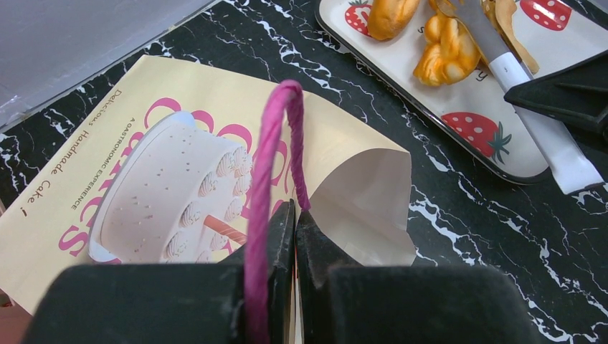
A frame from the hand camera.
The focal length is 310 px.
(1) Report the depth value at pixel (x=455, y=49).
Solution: 337 mm
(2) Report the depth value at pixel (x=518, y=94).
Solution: 265 mm
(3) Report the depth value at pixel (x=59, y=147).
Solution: 365 mm
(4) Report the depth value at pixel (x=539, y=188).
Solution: 346 mm
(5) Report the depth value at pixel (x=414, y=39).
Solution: 406 mm
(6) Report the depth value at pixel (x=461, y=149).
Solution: 361 mm
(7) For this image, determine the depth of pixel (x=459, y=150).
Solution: 361 mm
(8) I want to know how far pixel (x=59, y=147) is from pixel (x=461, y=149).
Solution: 476 mm
